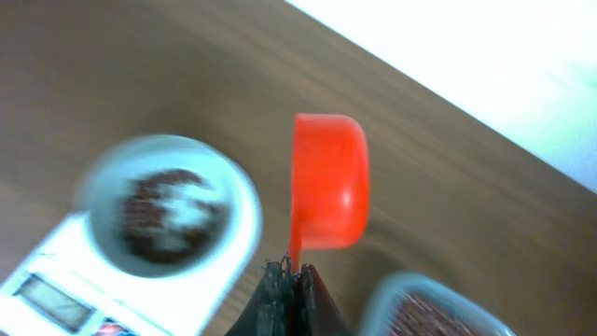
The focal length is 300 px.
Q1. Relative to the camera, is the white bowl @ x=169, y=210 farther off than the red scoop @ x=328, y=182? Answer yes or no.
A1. Yes.

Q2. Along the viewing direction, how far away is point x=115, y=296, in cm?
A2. 26.3 centimetres, roughly.

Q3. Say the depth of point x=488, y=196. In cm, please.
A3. Depth: 44.0 centimetres.

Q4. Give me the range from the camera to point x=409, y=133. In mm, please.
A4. Roughly 447 millimetres from the viewpoint.

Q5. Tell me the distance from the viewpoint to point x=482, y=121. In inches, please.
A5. The camera is 19.5 inches from point x=482, y=121.

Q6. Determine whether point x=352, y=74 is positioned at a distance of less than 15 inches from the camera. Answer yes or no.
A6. No.

